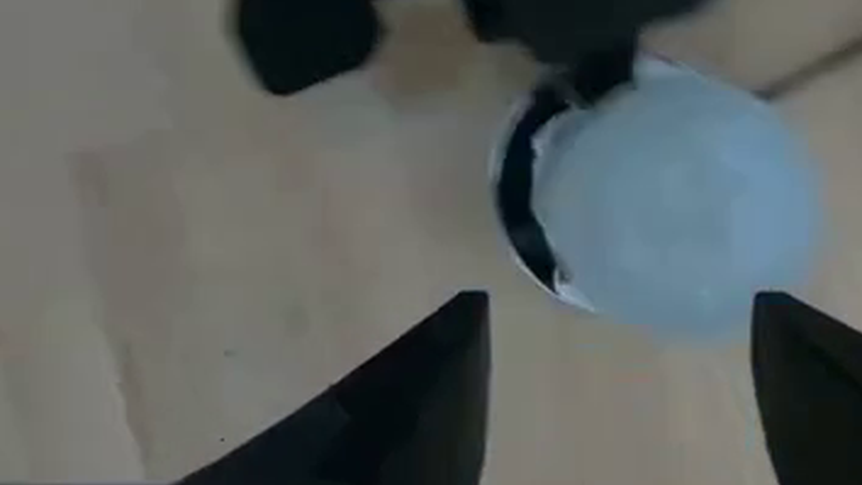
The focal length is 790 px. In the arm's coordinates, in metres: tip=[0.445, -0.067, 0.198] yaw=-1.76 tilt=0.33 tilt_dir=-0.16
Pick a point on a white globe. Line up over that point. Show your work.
White globe: at (678, 176)
Spot straight below the gripper: (592, 258)
Offset right in the image ~ 0.018 m
Offset up in the image ~ 0.019 m
Image right, in the arm's axes = (cos(yaw), sin(yaw)) = (cos(-1.76), sin(-1.76)) = (-0.188, -0.982)
Image up, in the arm's axes = (-sin(yaw), cos(yaw)) = (0.982, -0.188)
Move = offset right * image right + offset up * image up = 0.018 * (-0.188, -0.982) + 0.019 * (0.982, -0.188) = (0.015, -0.021) m
Target = tip + move = (0.445, -0.067) + (0.015, -0.021) = (0.460, -0.088) m
Distance to move = sqrt(0.015**2 + (-0.021)**2) = 0.026 m
Already lined up (within 0.02 m)? 0.026 >= 0.02, so no
